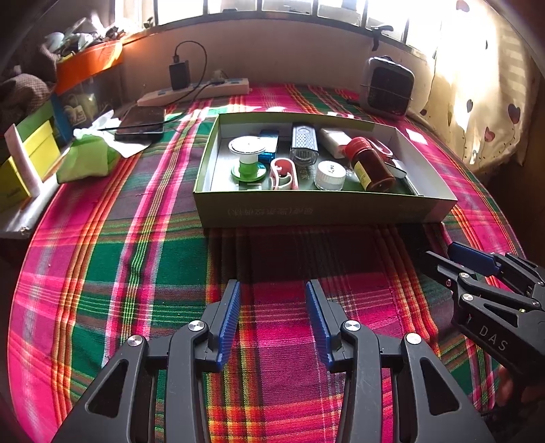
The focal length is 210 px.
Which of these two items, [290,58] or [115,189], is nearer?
[115,189]

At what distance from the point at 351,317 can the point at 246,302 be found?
0.067 m

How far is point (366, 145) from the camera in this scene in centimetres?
17.9

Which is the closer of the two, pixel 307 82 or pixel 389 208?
pixel 389 208

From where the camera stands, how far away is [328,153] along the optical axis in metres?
0.229

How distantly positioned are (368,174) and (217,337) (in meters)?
0.172

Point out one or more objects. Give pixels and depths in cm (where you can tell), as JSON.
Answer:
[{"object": "green tissue pack", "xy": [87, 158]}, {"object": "white power strip", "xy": [228, 88], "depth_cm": 36.0}, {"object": "shallow open box", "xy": [324, 212], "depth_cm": 14.9}, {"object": "dark phone", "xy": [140, 123], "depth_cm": 24.2}]

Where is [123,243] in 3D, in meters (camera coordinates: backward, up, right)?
(-0.144, -0.010, -0.124)

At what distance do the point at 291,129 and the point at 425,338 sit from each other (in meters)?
0.251

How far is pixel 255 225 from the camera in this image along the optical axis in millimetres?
155

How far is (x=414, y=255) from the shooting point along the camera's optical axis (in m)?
0.150

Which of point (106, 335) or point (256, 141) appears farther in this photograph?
point (256, 141)

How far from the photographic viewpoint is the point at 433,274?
12.2cm

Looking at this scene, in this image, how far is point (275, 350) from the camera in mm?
107

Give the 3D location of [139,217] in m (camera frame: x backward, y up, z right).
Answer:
(-0.161, 0.013, -0.119)

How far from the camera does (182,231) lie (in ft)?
0.503

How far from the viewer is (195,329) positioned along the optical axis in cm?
7.4
